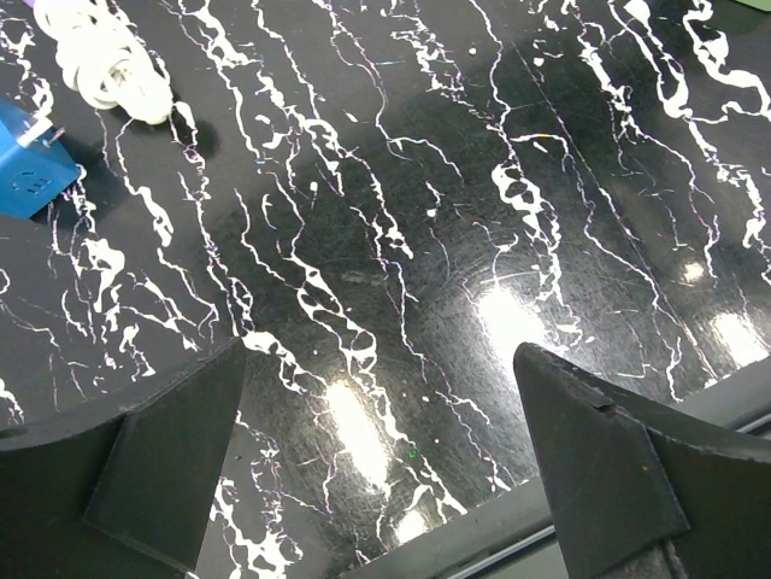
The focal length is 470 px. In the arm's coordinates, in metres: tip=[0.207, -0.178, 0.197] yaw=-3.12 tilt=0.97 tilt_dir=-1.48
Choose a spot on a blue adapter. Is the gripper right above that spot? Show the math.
Blue adapter: at (39, 169)
Spot straight below the gripper: (408, 348)
Error right in the picture ≈ -0.268 m
Error up in the picture ≈ 0.127 m
Picture right, in the arm's axes = (cos(yaw), sin(yaw)) = (cos(-3.12), sin(-3.12)) = (-1.000, -0.022)
Picture up, in the arm's axes = (-sin(yaw), cos(yaw)) = (0.022, -1.000)
Move = error right · picture right + error up · picture up = -0.268 · (-1.000, -0.022) + 0.127 · (0.022, -1.000) = (0.271, -0.121) m
Target = tip + move = (0.207, -0.178) + (0.271, -0.121) = (0.478, -0.299) m
Distance to move = √(0.271² + (-0.121)²) = 0.297 m
Lined up (within 0.02 m)? 0.297 ≥ 0.02, so no
